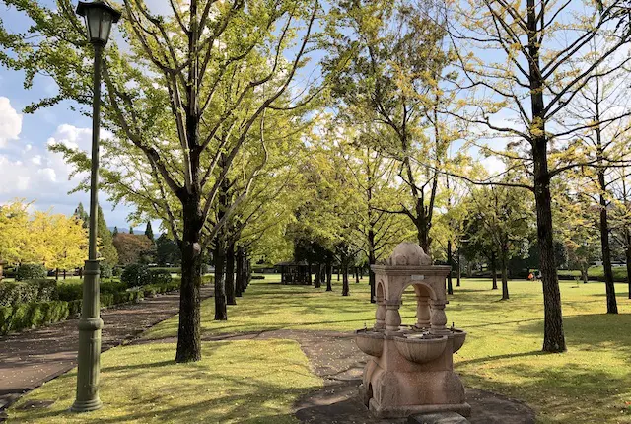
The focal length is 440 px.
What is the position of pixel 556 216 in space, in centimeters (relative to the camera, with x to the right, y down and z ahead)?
(1407, 26, 2583)

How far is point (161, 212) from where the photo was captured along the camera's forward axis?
15.5 metres

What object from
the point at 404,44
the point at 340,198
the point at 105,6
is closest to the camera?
the point at 105,6

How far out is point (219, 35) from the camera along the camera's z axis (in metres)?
10.1

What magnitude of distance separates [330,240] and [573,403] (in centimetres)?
2684

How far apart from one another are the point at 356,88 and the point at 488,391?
36.6ft

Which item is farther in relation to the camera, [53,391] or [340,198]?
[340,198]

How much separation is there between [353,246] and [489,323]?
17265 mm

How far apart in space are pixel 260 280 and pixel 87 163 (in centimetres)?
5492

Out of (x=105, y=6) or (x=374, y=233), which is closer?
(x=105, y=6)

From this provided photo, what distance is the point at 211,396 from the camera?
25.4 feet

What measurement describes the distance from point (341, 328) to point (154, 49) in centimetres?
1134

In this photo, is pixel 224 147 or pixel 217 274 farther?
pixel 217 274

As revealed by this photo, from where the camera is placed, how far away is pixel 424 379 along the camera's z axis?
23.2 ft

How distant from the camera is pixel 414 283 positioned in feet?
24.8

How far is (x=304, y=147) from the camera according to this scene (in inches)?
654

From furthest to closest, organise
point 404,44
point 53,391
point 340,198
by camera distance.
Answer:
point 340,198
point 404,44
point 53,391

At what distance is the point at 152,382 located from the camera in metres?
8.75

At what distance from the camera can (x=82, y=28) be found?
980 cm

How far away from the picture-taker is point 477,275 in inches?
3142

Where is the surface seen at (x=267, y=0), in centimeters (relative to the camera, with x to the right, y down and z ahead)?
(-105, -463, 970)

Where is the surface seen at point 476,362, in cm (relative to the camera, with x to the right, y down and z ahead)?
(396, 370, 1088)

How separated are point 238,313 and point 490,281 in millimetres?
49606
